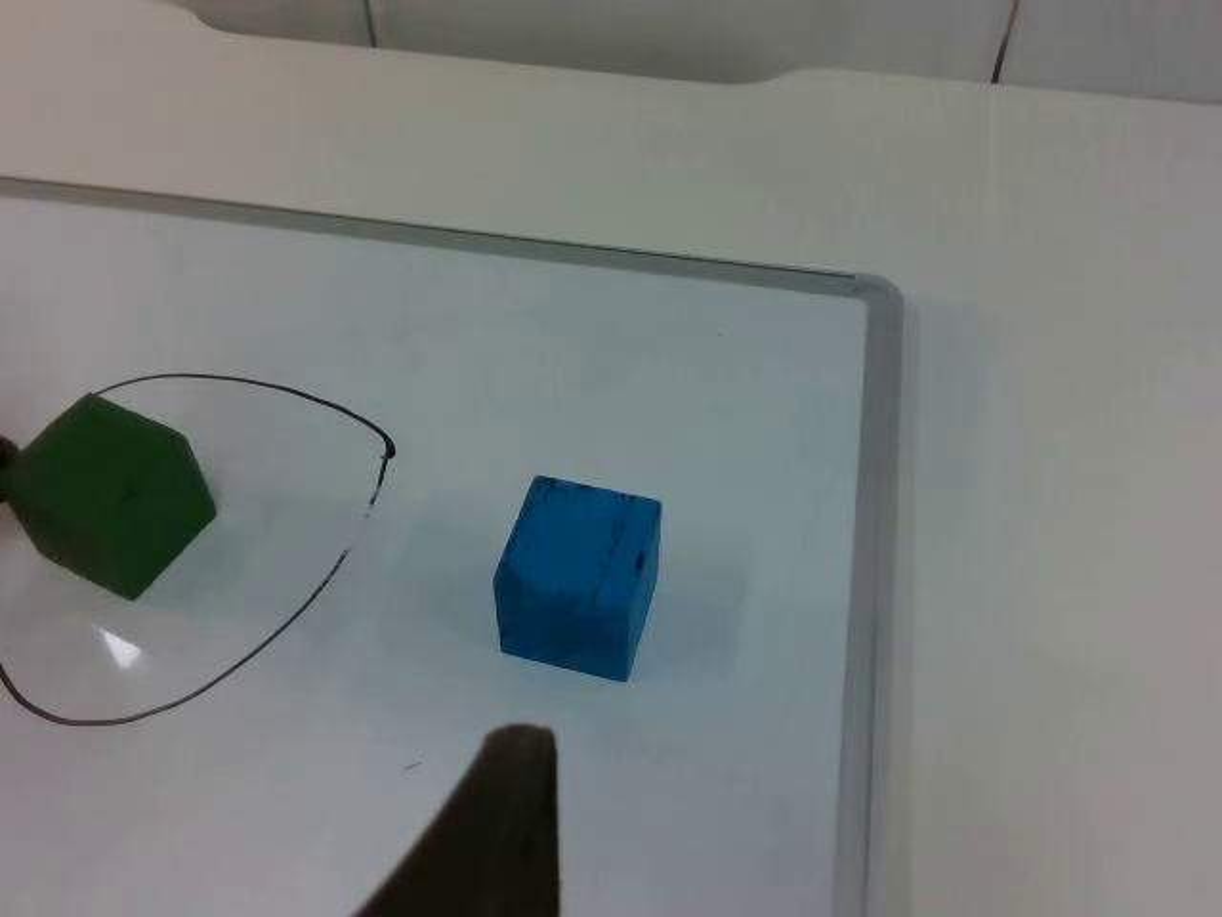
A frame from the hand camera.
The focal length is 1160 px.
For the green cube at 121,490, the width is 6.6 cm.
